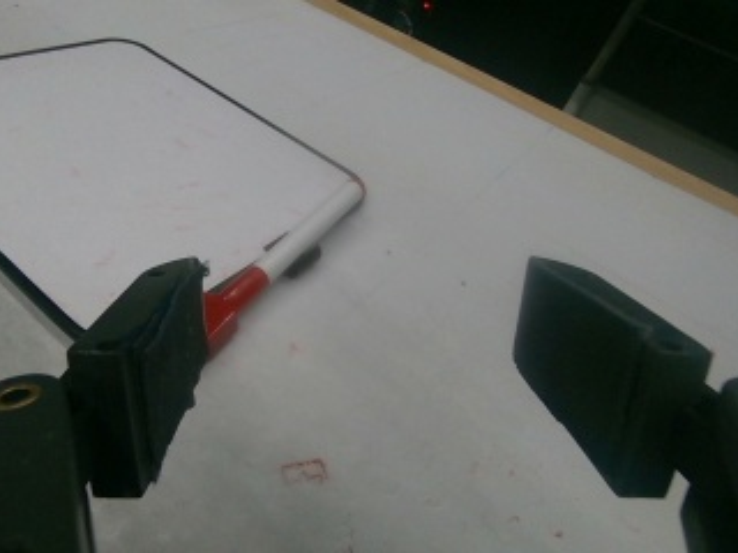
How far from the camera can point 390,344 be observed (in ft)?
0.646

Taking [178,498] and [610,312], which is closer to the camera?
[610,312]

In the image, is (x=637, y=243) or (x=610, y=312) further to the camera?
(x=637, y=243)

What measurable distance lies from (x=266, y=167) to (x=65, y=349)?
135 millimetres

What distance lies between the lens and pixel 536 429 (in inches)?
7.41

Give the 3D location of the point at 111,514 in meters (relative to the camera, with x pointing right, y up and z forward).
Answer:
(-0.068, -0.063, 0.125)

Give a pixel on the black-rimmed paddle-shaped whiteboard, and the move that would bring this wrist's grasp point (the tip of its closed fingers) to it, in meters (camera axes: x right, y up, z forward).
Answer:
(77,150), offset (-0.133, 0.065, 0.106)

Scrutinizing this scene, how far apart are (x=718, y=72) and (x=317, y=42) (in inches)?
52.82

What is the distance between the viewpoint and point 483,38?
1.680m

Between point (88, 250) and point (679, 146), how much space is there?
1.613 metres

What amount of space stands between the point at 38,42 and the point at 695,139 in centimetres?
156.8

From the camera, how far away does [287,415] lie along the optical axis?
0.530 ft

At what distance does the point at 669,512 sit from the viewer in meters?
0.180

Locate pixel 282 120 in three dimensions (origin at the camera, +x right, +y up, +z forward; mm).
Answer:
(-52, 93, 295)

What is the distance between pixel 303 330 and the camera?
188mm

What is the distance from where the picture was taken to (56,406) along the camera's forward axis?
6.0 centimetres

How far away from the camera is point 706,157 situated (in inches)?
55.55
